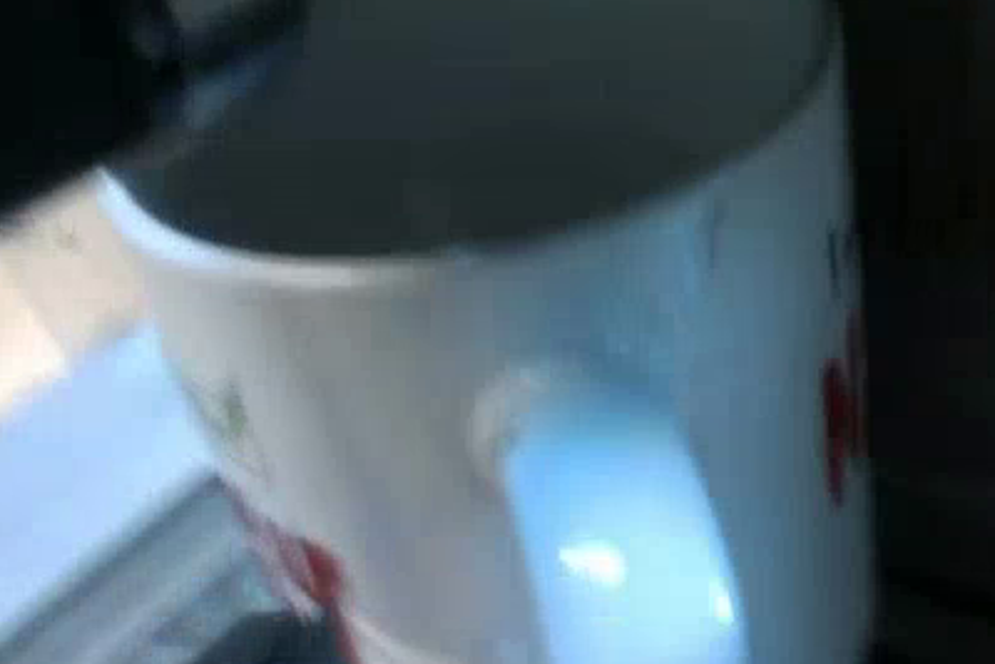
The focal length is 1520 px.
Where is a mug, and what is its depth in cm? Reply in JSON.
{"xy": [501, 287], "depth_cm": 13.7}
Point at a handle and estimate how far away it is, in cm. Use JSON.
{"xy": [628, 565], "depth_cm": 12.0}
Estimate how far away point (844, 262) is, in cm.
16.6
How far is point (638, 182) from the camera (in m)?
0.149
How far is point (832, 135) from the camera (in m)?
0.156
